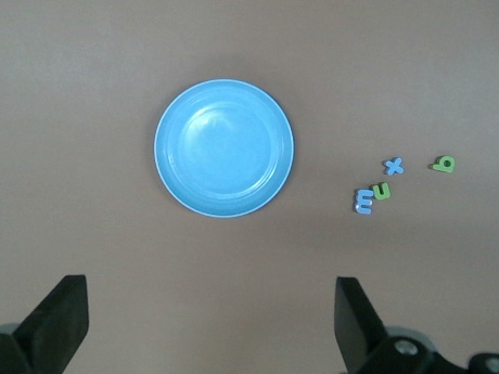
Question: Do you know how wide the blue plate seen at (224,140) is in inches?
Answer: About 7.8 inches.

